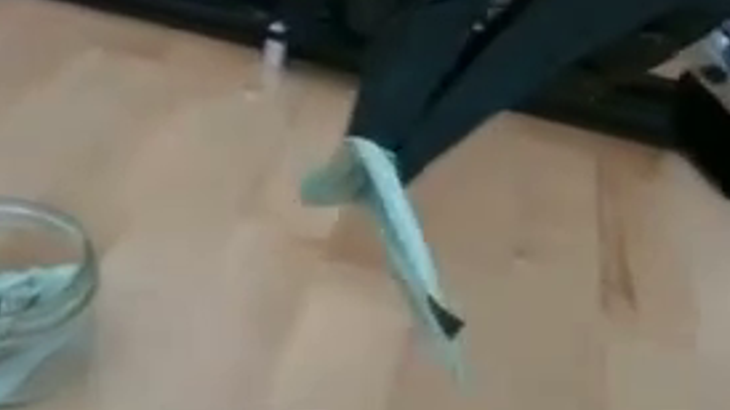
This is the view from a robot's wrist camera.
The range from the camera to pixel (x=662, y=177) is 553 mm.
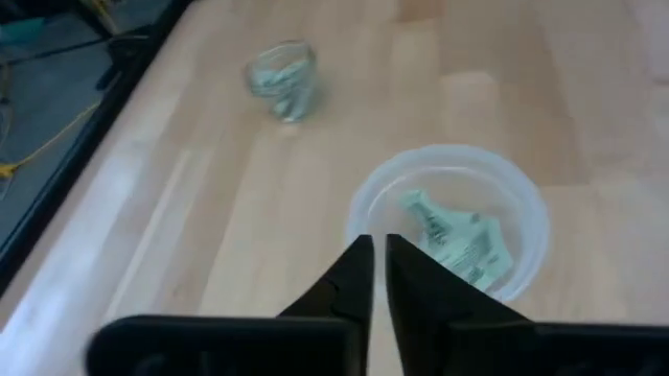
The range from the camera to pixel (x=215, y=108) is 406 mm.
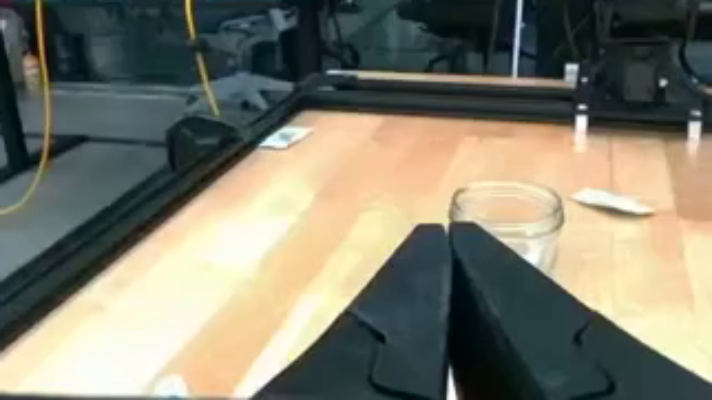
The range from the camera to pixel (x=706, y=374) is 373 mm.
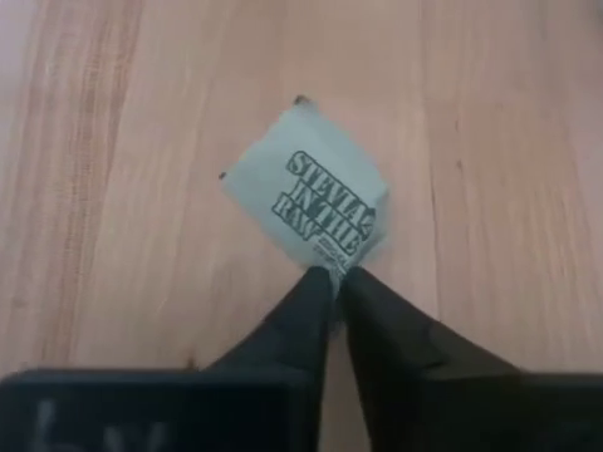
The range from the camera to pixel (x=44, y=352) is 90 mm.
